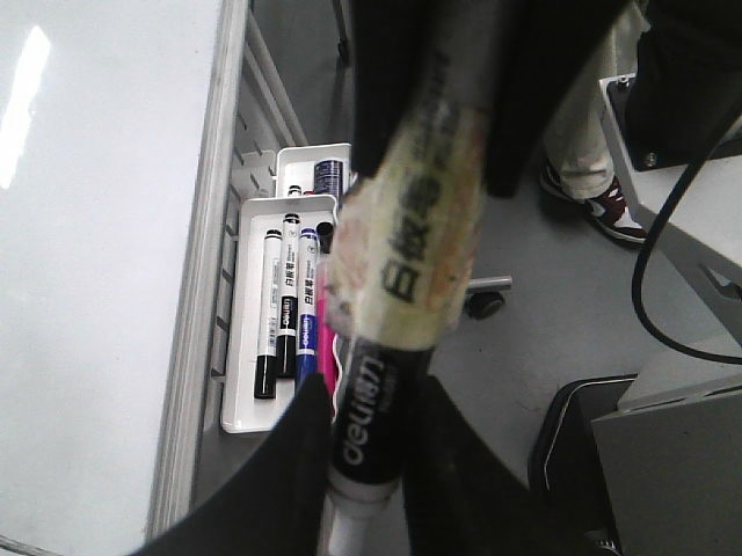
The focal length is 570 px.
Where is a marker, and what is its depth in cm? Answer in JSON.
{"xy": [263, 390], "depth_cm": 42.9}
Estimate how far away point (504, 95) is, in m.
0.082
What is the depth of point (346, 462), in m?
0.098
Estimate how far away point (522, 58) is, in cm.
7.8
